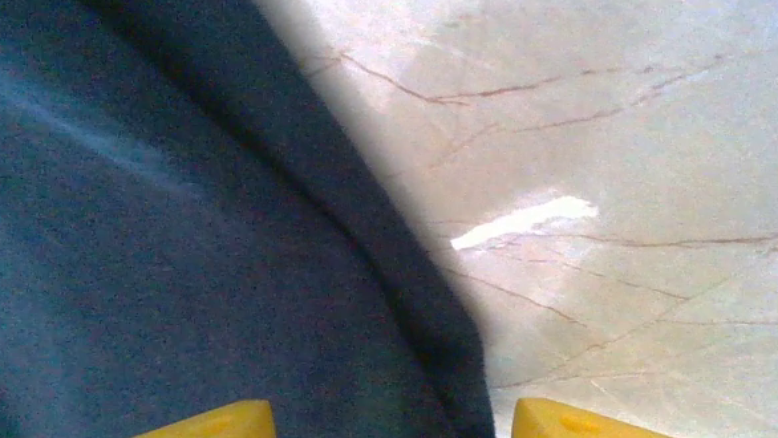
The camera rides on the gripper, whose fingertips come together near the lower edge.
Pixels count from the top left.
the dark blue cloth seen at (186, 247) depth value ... 109 mm
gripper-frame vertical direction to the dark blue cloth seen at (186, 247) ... up
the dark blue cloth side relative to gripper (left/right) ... left
